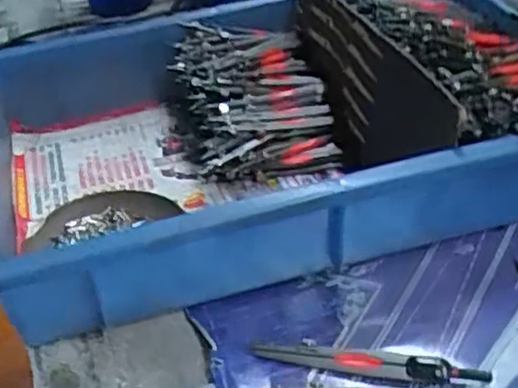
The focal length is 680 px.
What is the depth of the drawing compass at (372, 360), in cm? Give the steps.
Edges: (251, 352), (493, 377)
Real size: about 13.6 cm
Size in pixels = sqrt((493 - 251)^2 + (377 - 352)^2) = 243 px
Distance from the camera = focal length * real size / size in pixels = 680 * 13.6 / 243 = 38.1 cm
